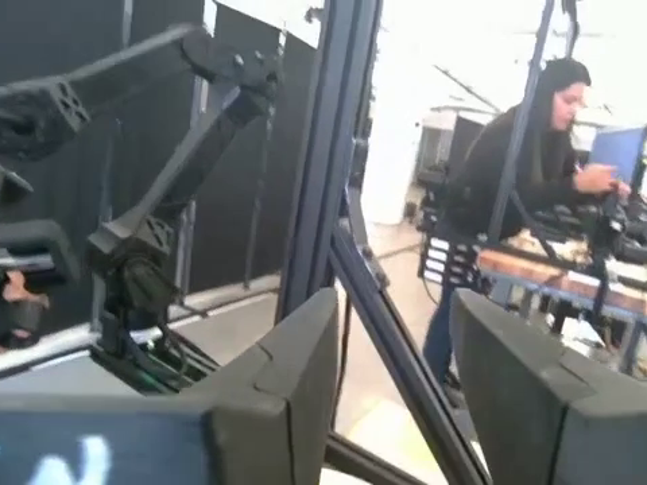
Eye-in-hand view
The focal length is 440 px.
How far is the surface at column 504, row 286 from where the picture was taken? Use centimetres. 140.0 centimetres
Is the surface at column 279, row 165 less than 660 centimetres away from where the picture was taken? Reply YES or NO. YES
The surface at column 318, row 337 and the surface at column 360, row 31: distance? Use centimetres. 24.1 centimetres
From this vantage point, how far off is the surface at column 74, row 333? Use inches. 73.5 inches
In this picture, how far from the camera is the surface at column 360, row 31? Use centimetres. 26.7 centimetres
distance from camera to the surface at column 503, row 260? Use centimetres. 136.4 centimetres
